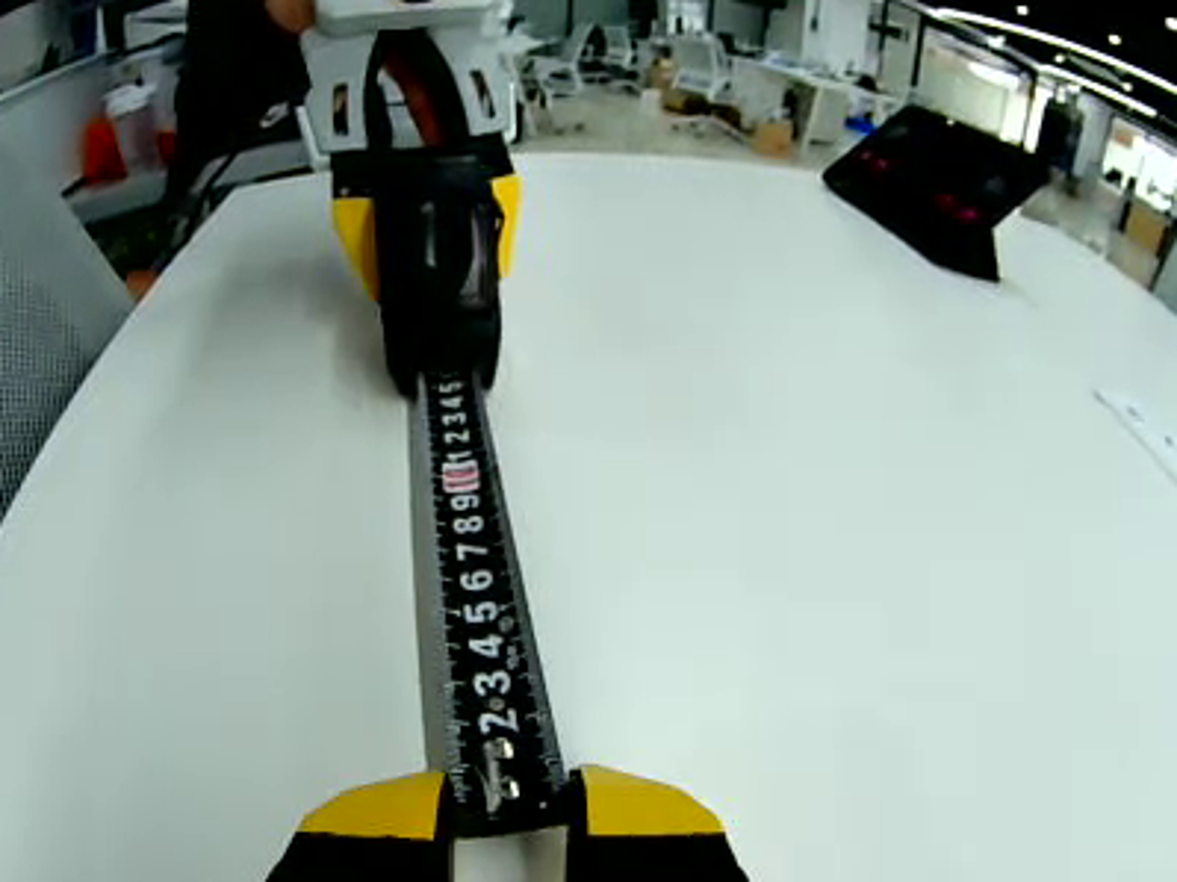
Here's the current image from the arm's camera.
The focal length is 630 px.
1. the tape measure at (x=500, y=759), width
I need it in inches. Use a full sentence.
The physical width of the tape measure at (x=500, y=759) comes out to 1.0 in.
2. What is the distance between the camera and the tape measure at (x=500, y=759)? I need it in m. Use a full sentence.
In camera coordinates, the tape measure at (x=500, y=759) has a depth of 0.116 m.
